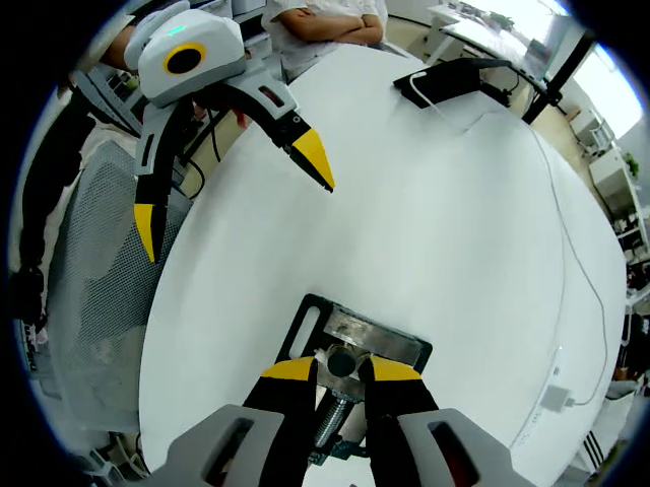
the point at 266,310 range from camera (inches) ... 8
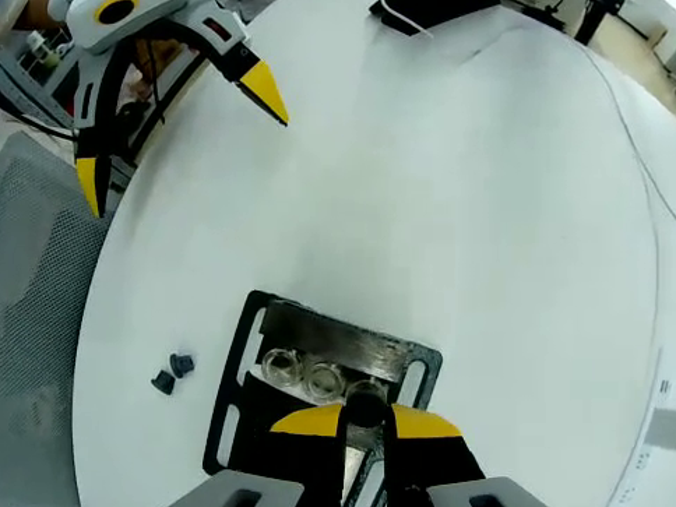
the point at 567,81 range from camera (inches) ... 9
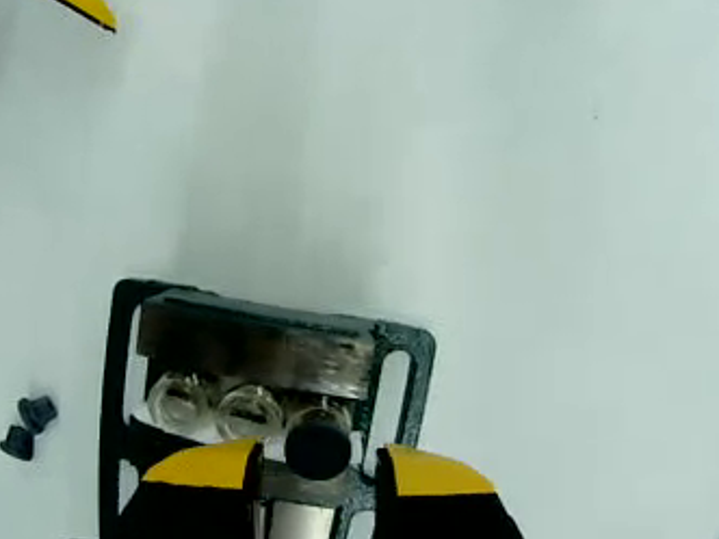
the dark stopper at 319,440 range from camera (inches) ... 5
